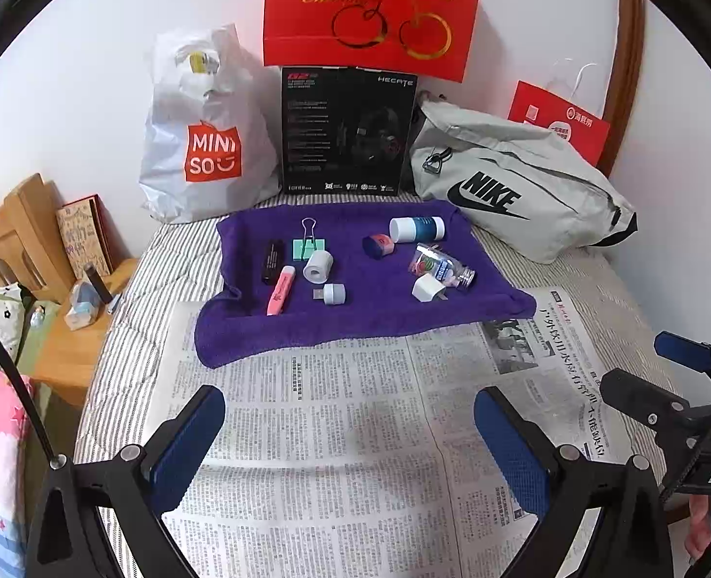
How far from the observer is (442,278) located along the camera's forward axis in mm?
363

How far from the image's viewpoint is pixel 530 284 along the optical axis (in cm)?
40.6

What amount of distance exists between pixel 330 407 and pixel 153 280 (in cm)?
30.4

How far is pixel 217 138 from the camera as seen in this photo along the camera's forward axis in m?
0.346

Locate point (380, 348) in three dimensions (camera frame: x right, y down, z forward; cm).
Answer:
(2.6, 6.3, 31.3)

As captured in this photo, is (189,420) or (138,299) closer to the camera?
(189,420)

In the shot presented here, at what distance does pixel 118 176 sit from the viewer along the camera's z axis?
0.497m

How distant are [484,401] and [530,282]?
1.268 feet

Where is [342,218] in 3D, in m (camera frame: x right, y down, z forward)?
(-0.020, -0.105, 0.442)

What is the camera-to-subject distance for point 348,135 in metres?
0.449

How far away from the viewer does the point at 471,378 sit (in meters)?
0.292

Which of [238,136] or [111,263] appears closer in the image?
[238,136]

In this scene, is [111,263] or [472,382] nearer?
[472,382]

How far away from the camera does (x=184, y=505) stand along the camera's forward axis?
171mm

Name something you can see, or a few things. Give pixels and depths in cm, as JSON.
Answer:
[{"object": "spread newspaper", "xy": [355, 428], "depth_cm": 24.5}, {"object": "grey Nike bag", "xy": [516, 194], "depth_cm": 41.0}, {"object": "purple towel", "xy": [355, 316], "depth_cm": 29.5}, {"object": "pink highlighter pen", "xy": [280, 290], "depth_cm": 33.6}, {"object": "white-and-blue cylinder bottle", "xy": [416, 229], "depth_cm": 41.2}]

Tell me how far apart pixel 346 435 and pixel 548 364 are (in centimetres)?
25.6

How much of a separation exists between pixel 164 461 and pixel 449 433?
9.72 inches

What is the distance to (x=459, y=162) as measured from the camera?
0.459 metres
